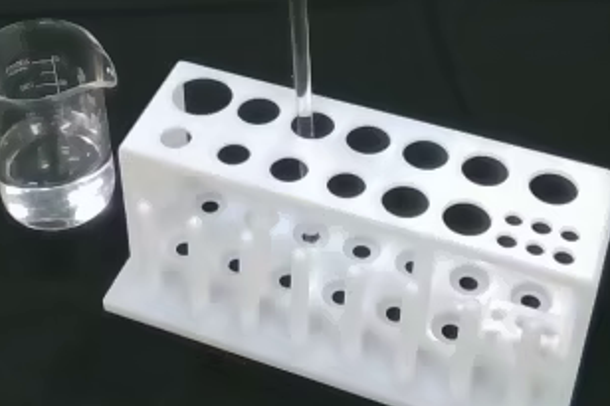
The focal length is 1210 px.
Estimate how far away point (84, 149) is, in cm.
64.7
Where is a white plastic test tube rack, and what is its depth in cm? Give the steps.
Pixel: (401, 262)
Opposite edges: (125, 198), (589, 317)
Size in pixels = √((589 − 125)² + (317 − 198)²) = 479 px
Actual size ≈ 22.7 cm
Depth = focal length × actual size ÷ size in pixels = 1210 × 22.7 ÷ 479 = 57.3 cm
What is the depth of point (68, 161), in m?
0.642
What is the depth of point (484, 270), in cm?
53.7
